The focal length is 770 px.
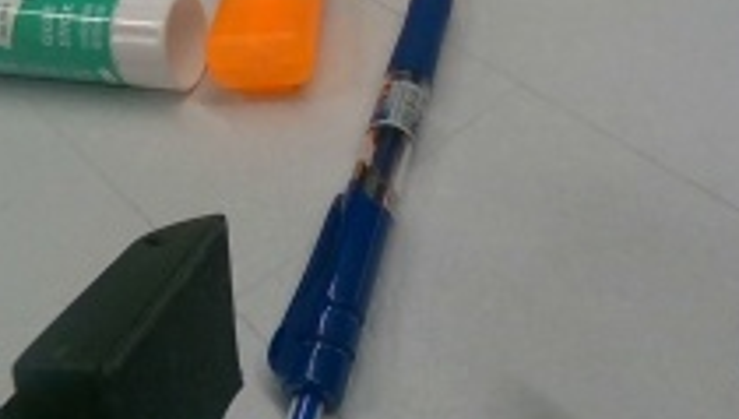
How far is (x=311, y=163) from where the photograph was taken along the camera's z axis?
0.612 feet

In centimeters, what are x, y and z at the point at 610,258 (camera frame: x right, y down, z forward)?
(5.1, 1.0, 15.9)

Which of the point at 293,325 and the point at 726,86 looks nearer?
the point at 293,325

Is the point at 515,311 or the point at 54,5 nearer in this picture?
the point at 515,311

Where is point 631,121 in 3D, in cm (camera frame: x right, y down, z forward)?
(6.4, -2.2, 18.3)

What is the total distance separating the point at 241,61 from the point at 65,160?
0.166ft

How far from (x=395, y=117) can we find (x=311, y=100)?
31 millimetres

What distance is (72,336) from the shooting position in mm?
71

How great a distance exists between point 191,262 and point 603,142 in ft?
0.40

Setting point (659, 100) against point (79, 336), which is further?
point (659, 100)

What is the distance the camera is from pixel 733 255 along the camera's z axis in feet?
0.51

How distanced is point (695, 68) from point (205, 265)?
0.15 meters

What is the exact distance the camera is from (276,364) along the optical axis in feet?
0.47

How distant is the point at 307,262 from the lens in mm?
168

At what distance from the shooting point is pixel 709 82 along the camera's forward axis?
0.620 feet

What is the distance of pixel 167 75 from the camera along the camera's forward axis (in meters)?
0.20

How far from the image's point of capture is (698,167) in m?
0.17

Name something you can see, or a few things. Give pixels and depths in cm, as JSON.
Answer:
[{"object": "green-labelled glue stick", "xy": [12, 22], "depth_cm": 19.9}, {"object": "blue pen", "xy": [371, 209], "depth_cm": 16.3}]
